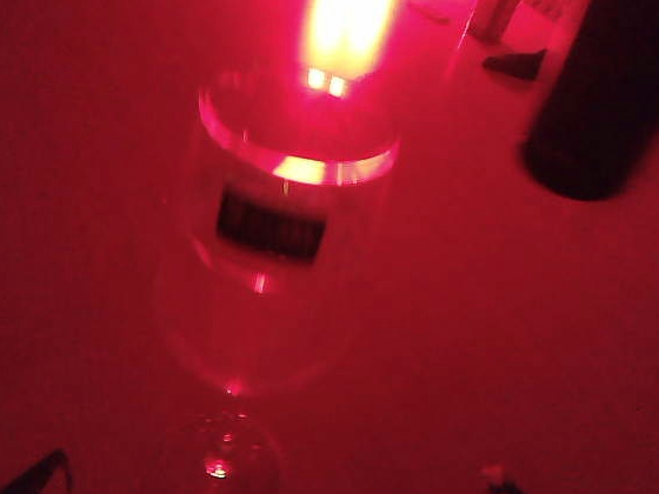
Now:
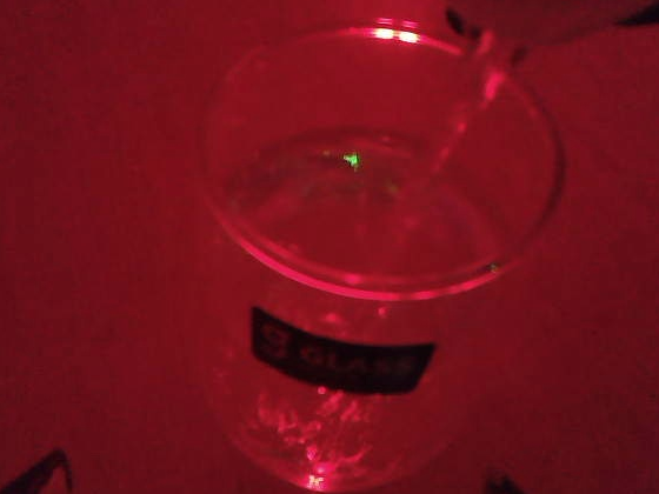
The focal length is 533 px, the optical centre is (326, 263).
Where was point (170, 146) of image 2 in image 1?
[113, 215]
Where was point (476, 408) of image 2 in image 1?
[361, 443]
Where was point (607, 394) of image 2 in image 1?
[468, 438]
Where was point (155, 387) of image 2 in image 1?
[73, 409]
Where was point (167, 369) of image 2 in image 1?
[86, 394]
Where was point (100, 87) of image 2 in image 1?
[56, 164]
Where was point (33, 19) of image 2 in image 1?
[1, 104]
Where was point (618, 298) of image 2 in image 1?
[478, 366]
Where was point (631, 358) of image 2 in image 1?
[487, 411]
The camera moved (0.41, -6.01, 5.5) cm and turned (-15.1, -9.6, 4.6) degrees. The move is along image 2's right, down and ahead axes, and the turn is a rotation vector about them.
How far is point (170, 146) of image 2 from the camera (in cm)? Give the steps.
Match in image 1: (113, 215)
Lens distortion: small
Corrected for the turn = (113, 215) rotated by (15.1, 9.6, -4.6) degrees = (194, 87)
Disparity in y = 87 − 146 = -59 px
Pixels from centre = 87 − 263 = -176 px
Depth = (focal length × move down − pixels from centre × move ahead) / disparity = (533 × (-6.01) − (-176) × 5.5) / (-59) = (-3203.33 − (-968)) / (-59) = -2235.33 / (-59) = 37.9 cm
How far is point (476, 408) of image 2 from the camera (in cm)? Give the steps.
Match in image 1: (361, 443)
Lens distortion: small
Corrected for the turn = (361, 443) rotated by (15.1, 9.6, -4.6) degrees = (457, 292)
Disparity in y = 292 − 408 = -116 px
Pixels from centre = 292 − 263 = 29 px
Depth = (focal length × move down − pixels from centre × move ahead) / disparity = (533 × (-6.01) − 29 × 5.5) / (-116) = (-3203.33 − 159.5) / (-116) = -3362.83 / (-116) = 29.0 cm
